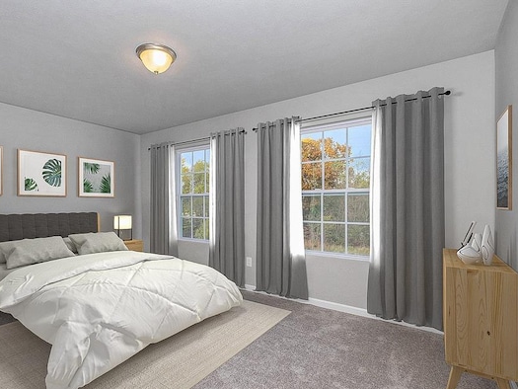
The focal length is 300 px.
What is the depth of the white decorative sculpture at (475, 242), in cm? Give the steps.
Edge pixels: (487, 224), (487, 265)
Physical size ~ 26.9 cm
Apparent size = 265 - 224 = 41 px
Depth = focal length * physical size / apparent size = 300 * 26.9 / 41 = 196.8 cm
